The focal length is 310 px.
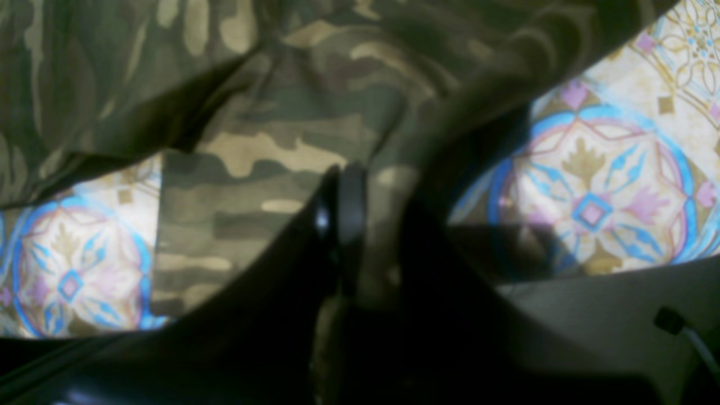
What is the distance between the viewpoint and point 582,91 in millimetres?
119

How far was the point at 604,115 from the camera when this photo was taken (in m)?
0.119

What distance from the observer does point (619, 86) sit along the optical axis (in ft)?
0.390
